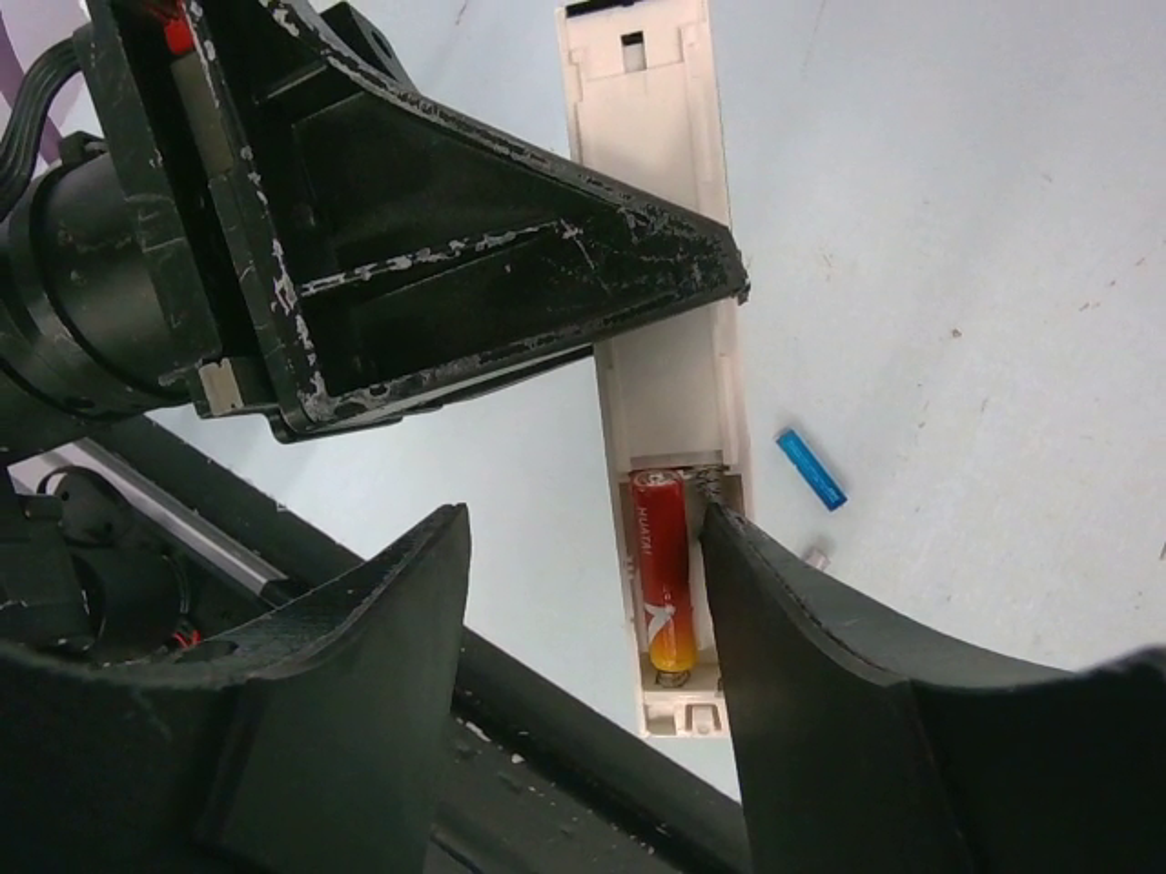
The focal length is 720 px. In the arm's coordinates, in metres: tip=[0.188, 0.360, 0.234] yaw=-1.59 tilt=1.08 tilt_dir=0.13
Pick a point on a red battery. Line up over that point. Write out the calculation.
Red battery: at (658, 490)
Spot straight below the gripper: (705, 548)
Error right in the picture ≈ 0.016 m (measured in the arm's xy plane; from this camera angle, the point appears left of the landing spot)
Error up in the picture ≈ 0.006 m
Picture right, in the arm's axes = (cos(yaw), sin(yaw)) = (cos(-1.59), sin(-1.59)) = (-0.019, -1.000)
Picture up, in the arm's axes = (-sin(yaw), cos(yaw)) = (1.000, -0.019)
Move = error right × picture right + error up × picture up = 0.016 × (-0.019, -1.000) + 0.006 × (1.000, -0.019) = (0.006, -0.016) m
Goal = tip + move = (0.188, 0.360) + (0.006, -0.016) = (0.194, 0.344) m
Distance to move = √(0.006² + (-0.016)²) = 0.017 m
Lined up before the move (within 0.02 m)? 0.017 < 0.02, so yes
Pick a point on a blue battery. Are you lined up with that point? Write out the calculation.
Blue battery: at (798, 454)
Spot straight below the gripper: (705, 548)
Error right in the picture ≈ 0.047 m
Error up in the picture ≈ 0.044 m
Picture right, in the arm's axes = (cos(yaw), sin(yaw)) = (cos(-1.59), sin(-1.59)) = (-0.019, -1.000)
Picture up, in the arm's axes = (-sin(yaw), cos(yaw)) = (1.000, -0.019)
Move = error right × picture right + error up × picture up = 0.047 × (-0.019, -1.000) + 0.044 × (1.000, -0.019) = (0.043, -0.048) m
Goal = tip + move = (0.188, 0.360) + (0.043, -0.048) = (0.231, 0.312) m
Distance to move = √(0.043² + (-0.048)²) = 0.064 m
Lined up (within 0.02 m)? 0.064 ≥ 0.02, so no
